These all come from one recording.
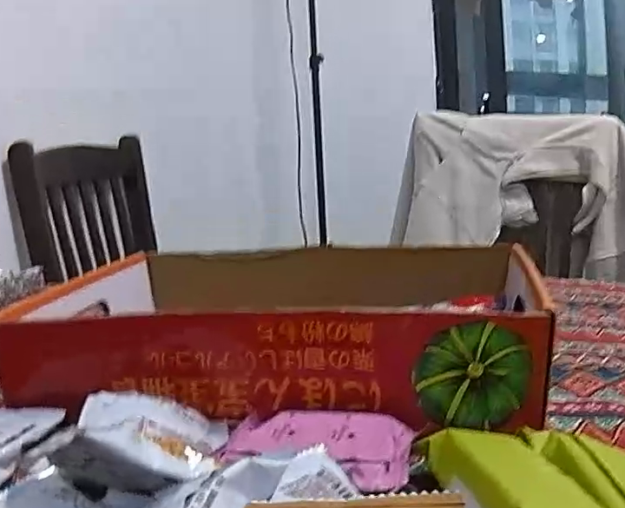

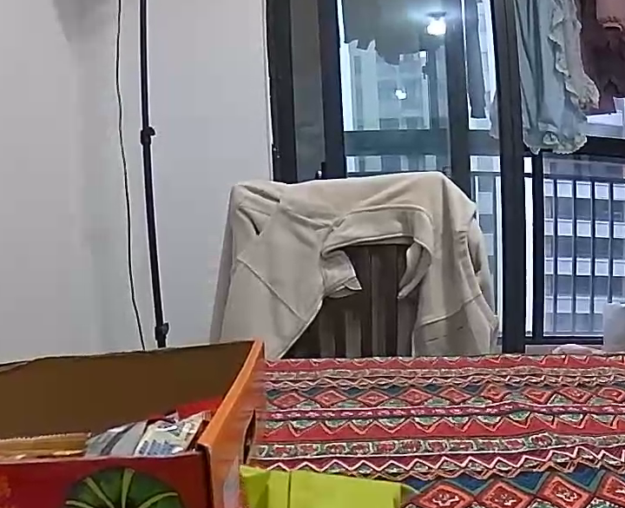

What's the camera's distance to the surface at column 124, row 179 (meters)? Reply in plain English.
The depth of the surface at column 124, row 179 is 1.983 meters.
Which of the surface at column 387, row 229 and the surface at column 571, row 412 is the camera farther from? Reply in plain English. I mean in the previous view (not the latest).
Comparing the surface at column 387, row 229 with the surface at column 571, row 412, the object at greater depth is the surface at column 387, row 229.
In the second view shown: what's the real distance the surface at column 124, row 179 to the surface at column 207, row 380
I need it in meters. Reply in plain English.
The distance separating the surface at column 124, row 179 and the surface at column 207, row 380 is roughly 1.639 meters.
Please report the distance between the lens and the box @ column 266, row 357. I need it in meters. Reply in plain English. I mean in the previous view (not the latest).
The z-distance from the camera to the box @ column 266, row 357 is 0.328 meters.
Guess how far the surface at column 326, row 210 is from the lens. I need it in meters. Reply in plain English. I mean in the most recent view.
The surface at column 326, row 210 lies at roughly 1.244 meters from the camera.
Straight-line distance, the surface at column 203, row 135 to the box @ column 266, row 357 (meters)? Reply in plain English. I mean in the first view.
The distance separating the surface at column 203, row 135 and the box @ column 266, row 357 is roughly 1.508 meters.
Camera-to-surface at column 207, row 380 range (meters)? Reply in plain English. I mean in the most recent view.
Along the camera's viewing axis, the surface at column 207, row 380 is 0.463 meters out.
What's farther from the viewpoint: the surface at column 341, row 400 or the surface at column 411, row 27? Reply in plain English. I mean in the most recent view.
Between the surface at column 341, row 400 and the surface at column 411, row 27, the one lying at greater depth is the surface at column 411, row 27.
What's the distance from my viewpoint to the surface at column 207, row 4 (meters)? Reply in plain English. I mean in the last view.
The z-distance from the camera to the surface at column 207, row 4 is 1.937 meters.
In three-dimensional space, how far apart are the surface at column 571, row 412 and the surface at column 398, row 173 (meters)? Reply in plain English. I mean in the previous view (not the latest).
The Euclidean distance from the surface at column 571, row 412 to the surface at column 398, row 173 measures 1.707 meters.
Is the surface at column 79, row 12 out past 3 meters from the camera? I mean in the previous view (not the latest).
no
